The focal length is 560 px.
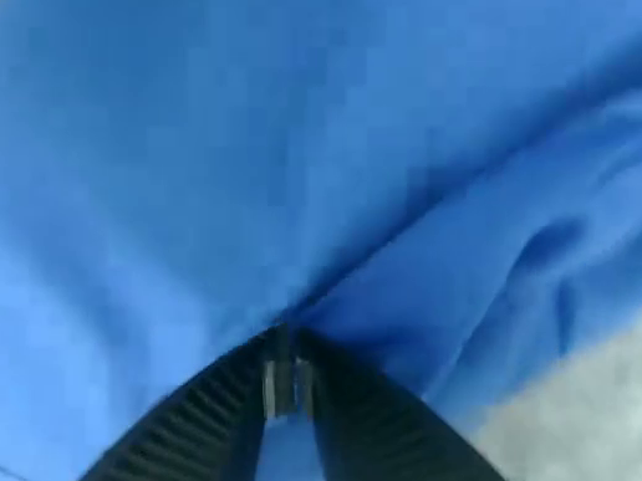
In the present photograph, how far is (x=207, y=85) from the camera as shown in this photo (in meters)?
0.112

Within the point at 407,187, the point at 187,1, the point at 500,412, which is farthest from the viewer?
the point at 500,412

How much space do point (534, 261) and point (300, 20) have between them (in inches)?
2.98

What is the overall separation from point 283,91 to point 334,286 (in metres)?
0.048

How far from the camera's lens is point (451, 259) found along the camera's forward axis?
130 millimetres

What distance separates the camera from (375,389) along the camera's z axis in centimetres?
10.8

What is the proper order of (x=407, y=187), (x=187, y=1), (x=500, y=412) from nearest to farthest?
(x=187, y=1) → (x=407, y=187) → (x=500, y=412)

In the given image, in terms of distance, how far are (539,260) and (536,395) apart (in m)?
0.038

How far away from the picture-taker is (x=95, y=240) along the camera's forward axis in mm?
126

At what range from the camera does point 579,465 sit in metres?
0.165

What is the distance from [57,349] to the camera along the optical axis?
0.457 ft

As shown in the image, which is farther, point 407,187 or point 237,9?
point 407,187

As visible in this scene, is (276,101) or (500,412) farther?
(500,412)

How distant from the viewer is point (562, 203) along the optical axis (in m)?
0.124

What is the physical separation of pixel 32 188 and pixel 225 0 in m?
0.056

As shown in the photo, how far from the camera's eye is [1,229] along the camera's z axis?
122 mm

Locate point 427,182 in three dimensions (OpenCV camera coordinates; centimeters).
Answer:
(2.4, -1.3, 12.5)

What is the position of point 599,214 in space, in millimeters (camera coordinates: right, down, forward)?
(62, -6, 126)

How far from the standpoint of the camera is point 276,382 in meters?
0.120

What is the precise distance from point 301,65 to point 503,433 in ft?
0.366

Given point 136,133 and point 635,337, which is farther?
point 635,337

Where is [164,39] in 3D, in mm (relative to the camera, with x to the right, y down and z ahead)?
(-30, -38, 108)

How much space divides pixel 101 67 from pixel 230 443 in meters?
0.075
